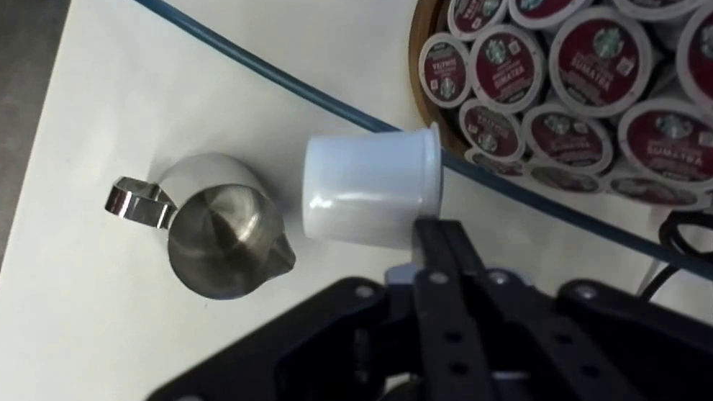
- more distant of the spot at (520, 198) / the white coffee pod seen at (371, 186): the spot at (520, 198)
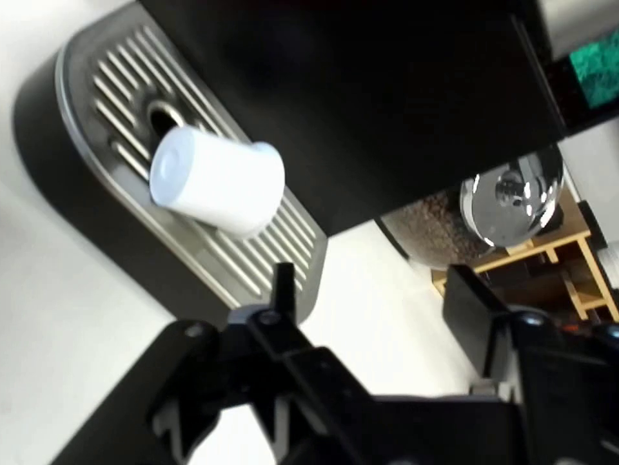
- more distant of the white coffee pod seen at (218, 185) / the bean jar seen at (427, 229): the bean jar
